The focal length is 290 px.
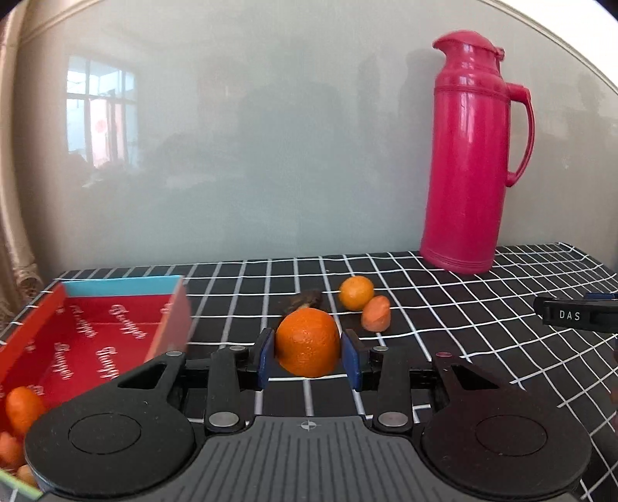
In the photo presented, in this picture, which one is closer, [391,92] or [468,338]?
[468,338]

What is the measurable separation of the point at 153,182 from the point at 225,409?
1.488 ft

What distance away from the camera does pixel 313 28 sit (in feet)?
1.11

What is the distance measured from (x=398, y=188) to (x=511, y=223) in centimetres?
29.2

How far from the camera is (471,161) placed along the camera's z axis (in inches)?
13.51

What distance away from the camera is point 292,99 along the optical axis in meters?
0.39

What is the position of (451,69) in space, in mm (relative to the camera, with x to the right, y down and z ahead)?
(206, -284, 308)

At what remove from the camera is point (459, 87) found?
1.004ft

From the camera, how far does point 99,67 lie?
0.31 m

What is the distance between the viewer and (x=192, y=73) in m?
0.35

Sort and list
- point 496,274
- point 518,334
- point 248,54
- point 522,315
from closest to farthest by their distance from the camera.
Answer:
point 518,334
point 522,315
point 248,54
point 496,274

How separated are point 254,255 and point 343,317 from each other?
0.23m

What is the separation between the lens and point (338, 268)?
0.42 metres

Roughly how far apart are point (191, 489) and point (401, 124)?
19.63 inches

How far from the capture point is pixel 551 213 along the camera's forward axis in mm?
512

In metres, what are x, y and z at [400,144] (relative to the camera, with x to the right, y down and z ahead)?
(0.151, -0.201, 0.431)

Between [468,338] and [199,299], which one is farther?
[199,299]

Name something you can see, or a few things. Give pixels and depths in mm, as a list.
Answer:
- red box (97, 340): 247 mm
- orange (308, 343): 130 mm
